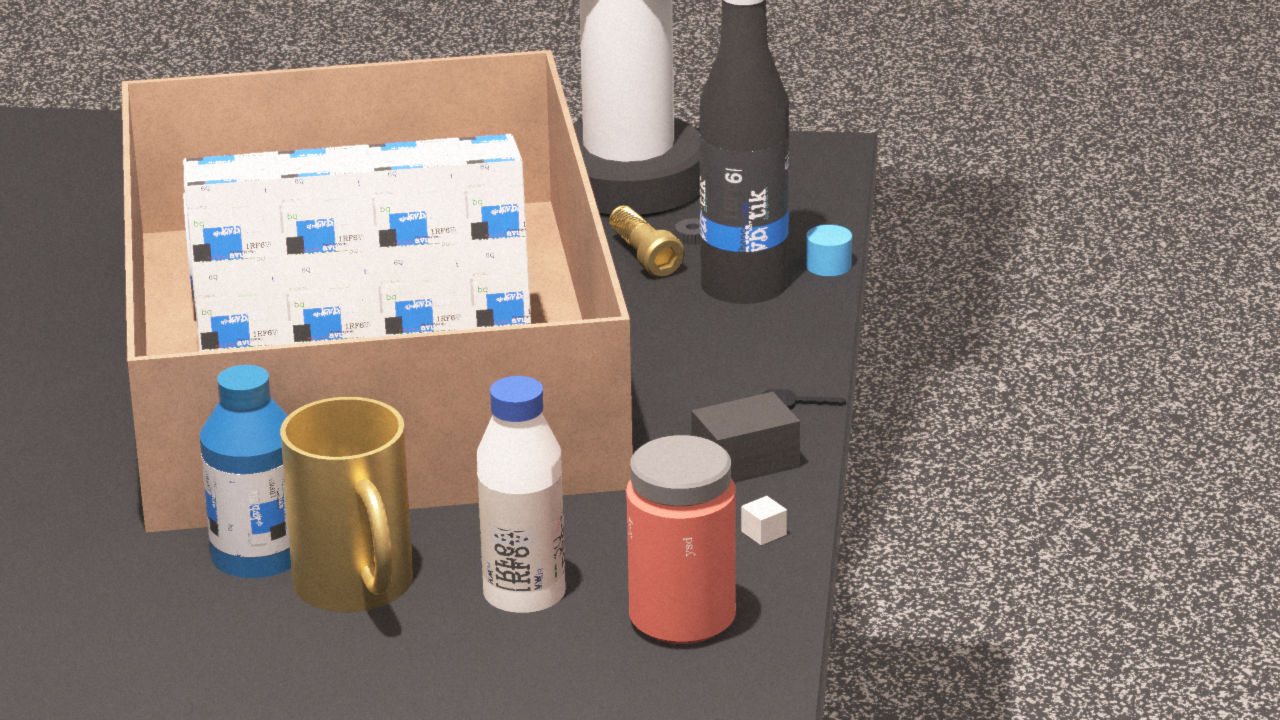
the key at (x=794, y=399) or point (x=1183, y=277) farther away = Point (x=1183, y=277).
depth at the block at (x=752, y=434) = 2.08 meters.
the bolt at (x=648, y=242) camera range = 2.31 meters.
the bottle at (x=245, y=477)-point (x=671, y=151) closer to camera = The bottle at (x=245, y=477).
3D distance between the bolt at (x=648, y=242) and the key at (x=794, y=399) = 0.20 meters.
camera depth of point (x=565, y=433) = 2.06 meters.
